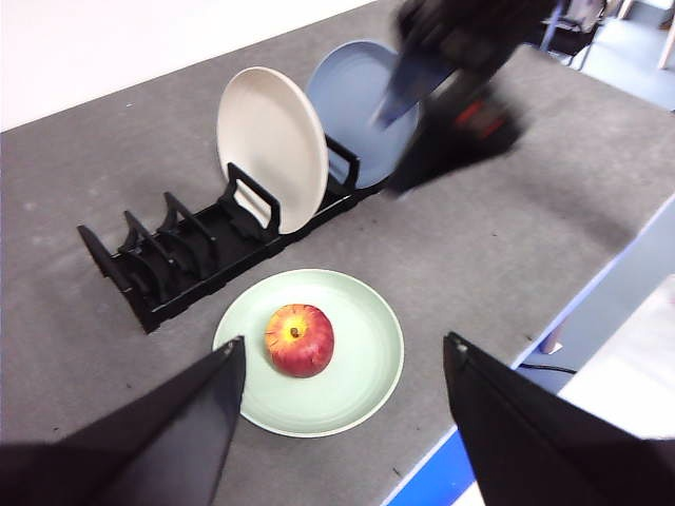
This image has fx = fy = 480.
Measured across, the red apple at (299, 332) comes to 0.070 metres.
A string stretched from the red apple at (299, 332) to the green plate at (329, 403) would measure 0.080 metres.
